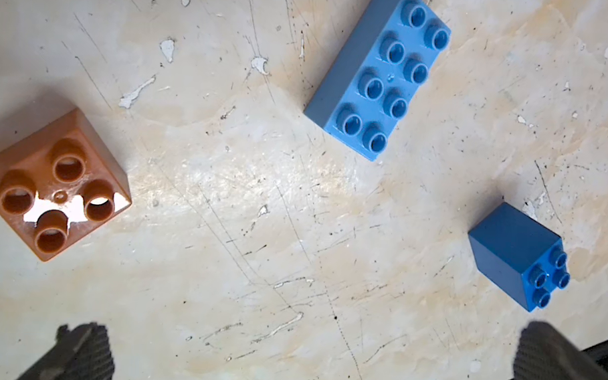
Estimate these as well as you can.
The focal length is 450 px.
Depth check: which is nearer the camera, pixel (594, 246) or pixel (221, 78)? Answer: Pixel (221, 78).
what depth is pixel (332, 37) at
No need to be exact. Answer: Approx. 18 cm.
Answer this for the image: pixel (445, 57) closer to the camera than pixel (364, 75)? Write 1 for yes and 0 for no. Answer: 0
